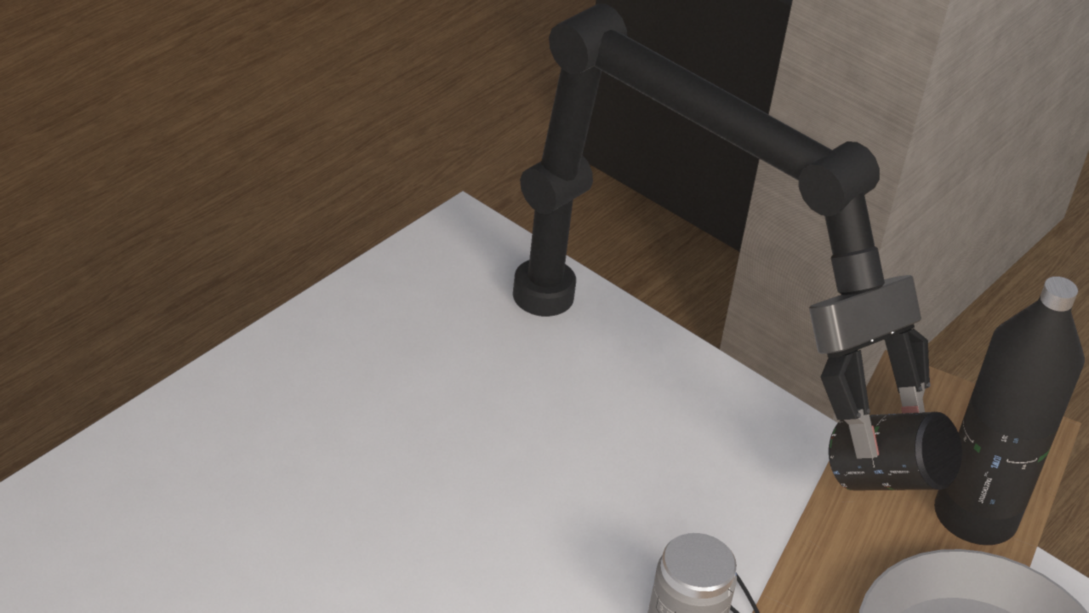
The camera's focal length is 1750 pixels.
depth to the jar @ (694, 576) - 1.59 m
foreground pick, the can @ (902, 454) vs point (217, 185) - The can @ (902, 454)
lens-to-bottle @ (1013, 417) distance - 1.66 m
